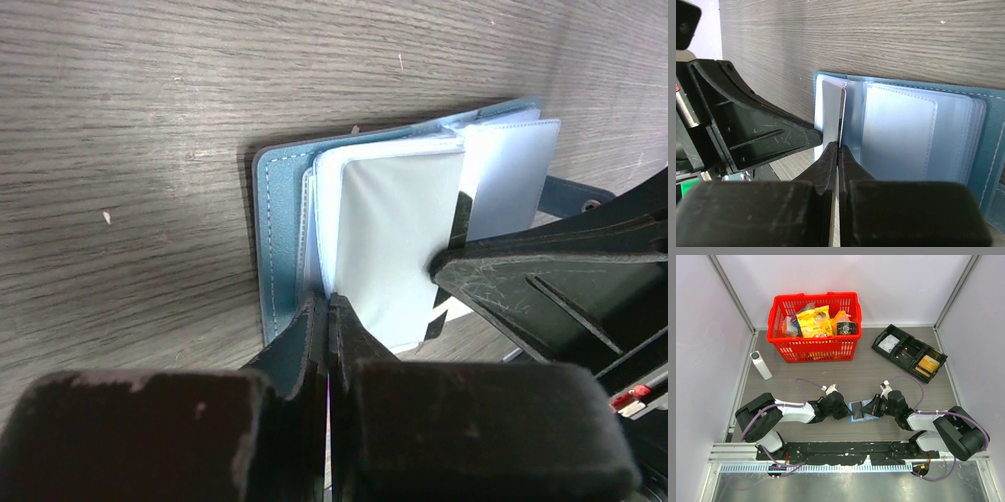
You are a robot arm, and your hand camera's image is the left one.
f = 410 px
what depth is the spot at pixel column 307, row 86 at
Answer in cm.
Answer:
12.0
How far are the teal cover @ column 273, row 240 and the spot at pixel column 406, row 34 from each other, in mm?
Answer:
83
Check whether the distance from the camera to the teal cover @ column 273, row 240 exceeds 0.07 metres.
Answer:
yes
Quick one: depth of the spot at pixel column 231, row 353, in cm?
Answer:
14.0
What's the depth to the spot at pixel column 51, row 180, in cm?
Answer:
8.7
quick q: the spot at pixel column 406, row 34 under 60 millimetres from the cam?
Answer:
no
